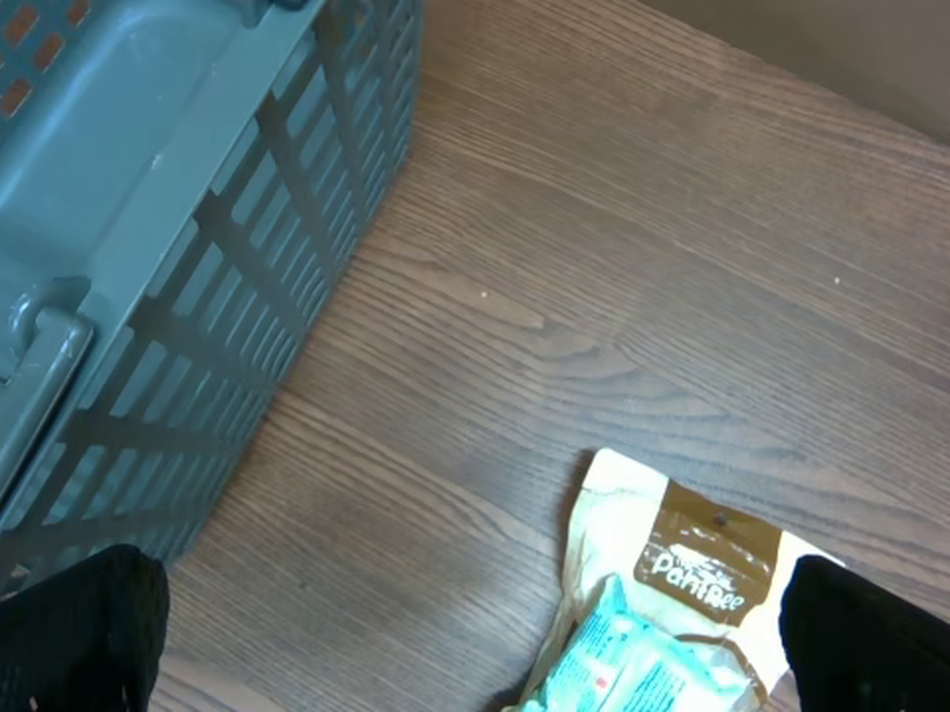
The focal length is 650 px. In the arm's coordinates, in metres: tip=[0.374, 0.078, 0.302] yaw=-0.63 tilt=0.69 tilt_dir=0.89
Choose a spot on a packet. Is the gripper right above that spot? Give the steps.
Packet: at (677, 570)
Where the gripper would land: (444, 527)
Error right in the image ~ 0.128 m
Error up in the image ~ -0.022 m
Image right, in the arm's axes = (cos(yaw), sin(yaw)) = (cos(-0.63), sin(-0.63)) = (0.808, -0.589)
Image up, in the arm's axes = (-sin(yaw), cos(yaw)) = (0.589, 0.808)
Move = error right * image right + error up * image up = 0.128 * (0.808, -0.589) + (-0.022) * (0.589, 0.808) = (0.090, -0.093) m
New position = tip + move = (0.374, 0.078) + (0.090, -0.093) = (0.464, -0.015) m
Distance to move = sqrt(0.090**2 + (-0.093)**2) = 0.129 m
Lined up (within 0.02 m)? 0.129 >= 0.02, so no
